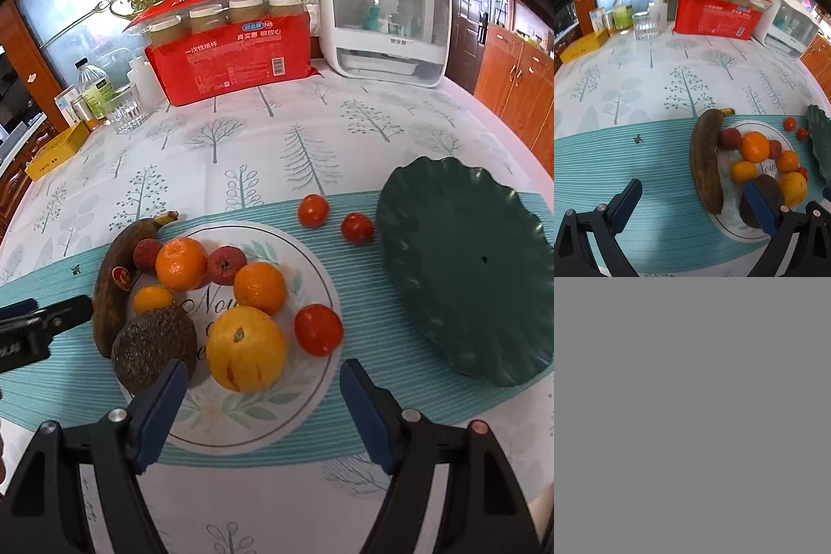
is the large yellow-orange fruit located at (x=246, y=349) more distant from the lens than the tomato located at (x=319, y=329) no
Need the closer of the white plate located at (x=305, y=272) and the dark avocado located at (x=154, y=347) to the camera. the dark avocado
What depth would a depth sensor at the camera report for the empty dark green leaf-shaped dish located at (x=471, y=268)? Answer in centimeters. 18.9 cm
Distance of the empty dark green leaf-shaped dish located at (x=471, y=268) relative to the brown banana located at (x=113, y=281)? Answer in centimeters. 32.4 cm
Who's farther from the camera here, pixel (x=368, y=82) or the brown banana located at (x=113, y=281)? pixel (x=368, y=82)
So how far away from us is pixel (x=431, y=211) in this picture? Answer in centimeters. 21.8 cm
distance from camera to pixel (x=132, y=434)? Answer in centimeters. 5.7 cm
